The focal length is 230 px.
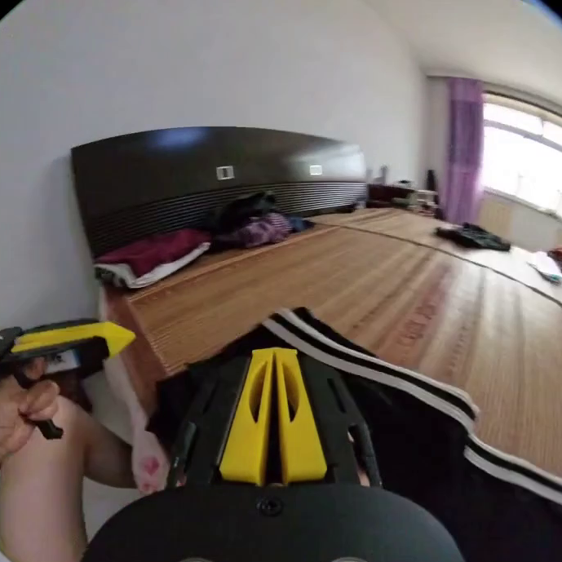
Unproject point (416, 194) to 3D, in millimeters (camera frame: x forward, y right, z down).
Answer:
(2121, 1391, -941)

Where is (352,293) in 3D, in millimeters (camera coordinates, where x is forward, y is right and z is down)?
(593, 189, 29)

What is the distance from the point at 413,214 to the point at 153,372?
2.073m

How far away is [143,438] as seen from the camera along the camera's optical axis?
25.5 centimetres

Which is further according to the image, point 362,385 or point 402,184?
point 402,184

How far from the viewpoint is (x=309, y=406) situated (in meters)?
0.073

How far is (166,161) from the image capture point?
3.352 ft

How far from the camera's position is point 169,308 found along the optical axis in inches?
21.63

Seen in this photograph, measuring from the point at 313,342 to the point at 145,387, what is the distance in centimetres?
30.1

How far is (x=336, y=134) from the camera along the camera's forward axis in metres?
1.798

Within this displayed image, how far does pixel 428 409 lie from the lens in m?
0.220

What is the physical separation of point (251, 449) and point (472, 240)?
4.713ft

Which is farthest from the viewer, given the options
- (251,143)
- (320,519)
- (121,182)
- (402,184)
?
(402,184)

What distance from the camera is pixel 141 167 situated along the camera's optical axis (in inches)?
37.46

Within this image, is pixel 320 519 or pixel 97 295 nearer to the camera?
pixel 320 519

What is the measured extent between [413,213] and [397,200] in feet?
1.267

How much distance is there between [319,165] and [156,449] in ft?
6.307

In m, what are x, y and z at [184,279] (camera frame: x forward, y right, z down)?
(0.703, -0.307, -0.012)

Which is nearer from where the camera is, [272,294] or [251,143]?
[272,294]

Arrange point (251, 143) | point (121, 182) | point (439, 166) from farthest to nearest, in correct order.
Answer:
1. point (439, 166)
2. point (251, 143)
3. point (121, 182)

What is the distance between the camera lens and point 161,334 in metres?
0.455

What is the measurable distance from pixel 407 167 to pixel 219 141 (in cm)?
292.6

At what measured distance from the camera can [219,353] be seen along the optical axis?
0.368 meters
